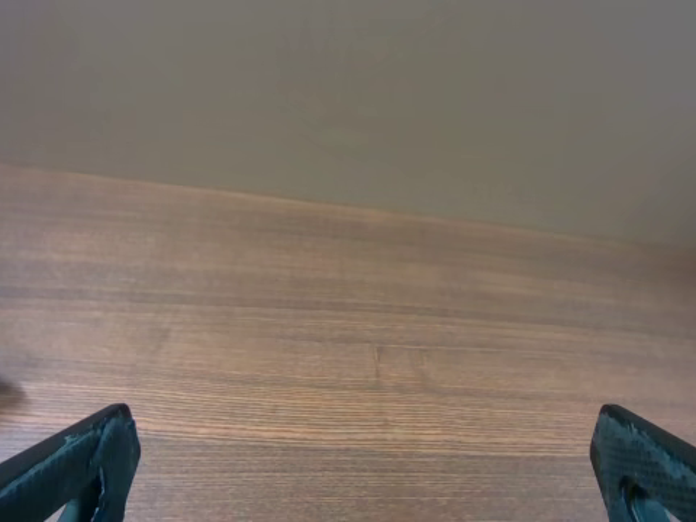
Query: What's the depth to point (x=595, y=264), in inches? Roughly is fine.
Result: 23 inches
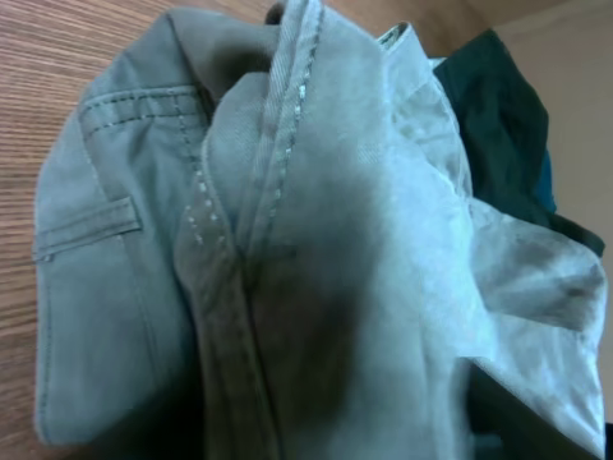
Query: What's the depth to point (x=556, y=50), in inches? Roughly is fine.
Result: 29 inches
